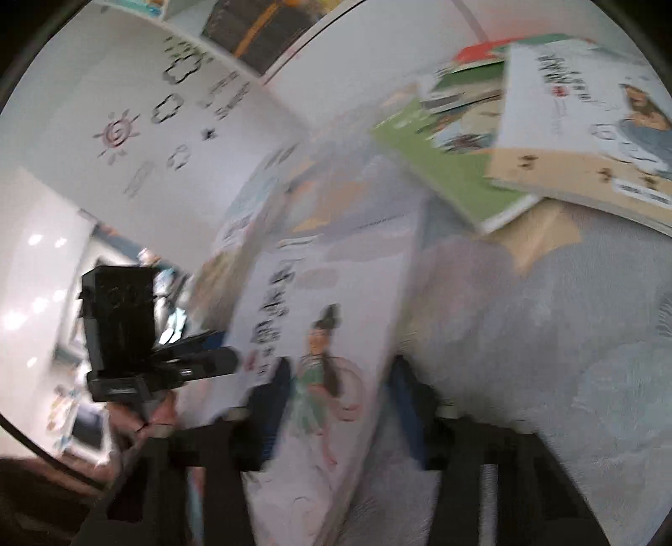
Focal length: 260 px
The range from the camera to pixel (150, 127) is 105.3 cm.
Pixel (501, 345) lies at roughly 8.4 cm from the camera.
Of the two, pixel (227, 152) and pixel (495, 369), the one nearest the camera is pixel (495, 369).
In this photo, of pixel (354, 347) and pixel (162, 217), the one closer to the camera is pixel (354, 347).
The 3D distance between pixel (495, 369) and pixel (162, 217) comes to 167.6 cm.
